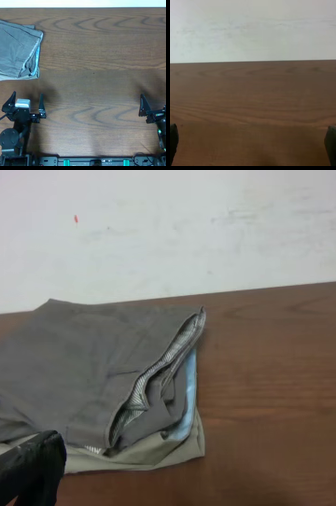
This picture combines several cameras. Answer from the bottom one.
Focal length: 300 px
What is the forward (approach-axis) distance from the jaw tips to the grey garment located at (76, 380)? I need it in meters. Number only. 0.180
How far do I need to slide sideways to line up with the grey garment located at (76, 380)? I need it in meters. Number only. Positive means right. -0.131
